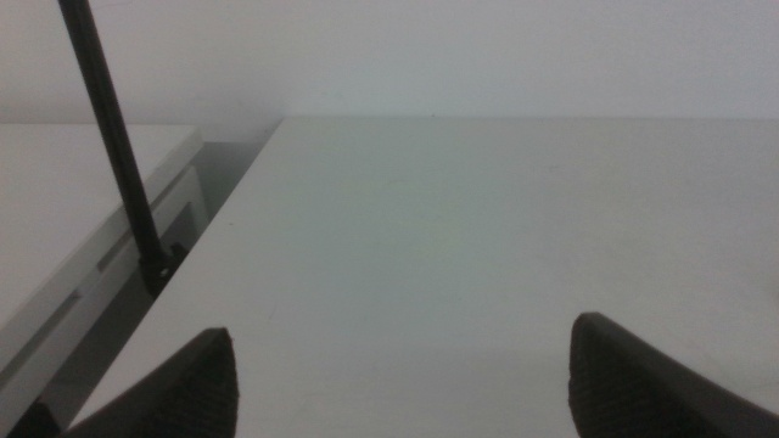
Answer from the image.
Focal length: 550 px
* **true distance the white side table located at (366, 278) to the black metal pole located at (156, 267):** 0.23 meters
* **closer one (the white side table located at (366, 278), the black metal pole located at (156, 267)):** The white side table
